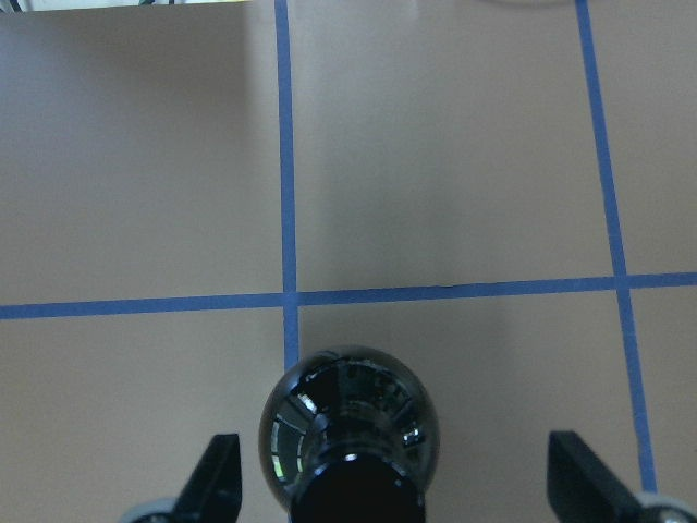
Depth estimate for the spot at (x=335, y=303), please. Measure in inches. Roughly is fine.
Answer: 14
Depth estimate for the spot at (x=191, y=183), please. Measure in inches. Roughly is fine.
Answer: 15
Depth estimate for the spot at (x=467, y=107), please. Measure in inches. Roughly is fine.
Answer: 15
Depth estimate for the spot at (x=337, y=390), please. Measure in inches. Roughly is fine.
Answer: 7
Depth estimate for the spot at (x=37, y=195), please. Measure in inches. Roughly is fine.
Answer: 15
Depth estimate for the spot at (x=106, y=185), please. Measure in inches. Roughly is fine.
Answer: 15
